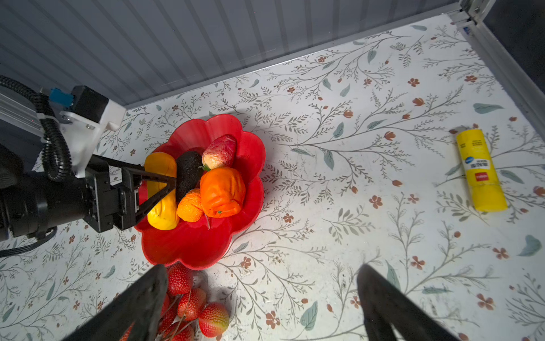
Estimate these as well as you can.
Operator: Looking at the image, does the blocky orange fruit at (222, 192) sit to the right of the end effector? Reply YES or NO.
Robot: NO
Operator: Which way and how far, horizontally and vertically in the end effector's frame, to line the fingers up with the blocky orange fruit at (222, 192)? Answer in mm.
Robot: The sideways and vertical offset from the gripper's axis to the blocky orange fruit at (222, 192) is 56 mm to the left and 67 mm down.
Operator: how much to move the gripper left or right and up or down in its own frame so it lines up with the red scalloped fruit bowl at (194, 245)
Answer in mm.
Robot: Move the gripper 106 mm to the left and 156 mm down.
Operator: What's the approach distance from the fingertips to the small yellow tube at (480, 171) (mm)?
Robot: That'd be 139 mm.
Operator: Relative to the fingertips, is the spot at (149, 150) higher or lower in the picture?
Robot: The spot at (149, 150) is higher in the picture.
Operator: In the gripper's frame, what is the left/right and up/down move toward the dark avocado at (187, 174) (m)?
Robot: In gripper coordinates, pointing the fingers straight at the dark avocado at (187, 174) calls for a shift of 0.130 m to the left and 0.077 m down.
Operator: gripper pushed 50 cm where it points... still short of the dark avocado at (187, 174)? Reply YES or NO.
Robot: NO
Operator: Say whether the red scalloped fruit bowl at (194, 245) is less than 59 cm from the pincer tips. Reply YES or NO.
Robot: YES
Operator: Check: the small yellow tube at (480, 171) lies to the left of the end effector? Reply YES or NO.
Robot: NO
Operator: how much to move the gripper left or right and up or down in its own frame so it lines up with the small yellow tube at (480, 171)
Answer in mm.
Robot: To line the gripper up with the small yellow tube at (480, 171) in its own frame, it should move 266 mm to the right and 22 mm down.
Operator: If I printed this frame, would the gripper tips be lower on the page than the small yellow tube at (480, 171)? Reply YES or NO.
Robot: YES.
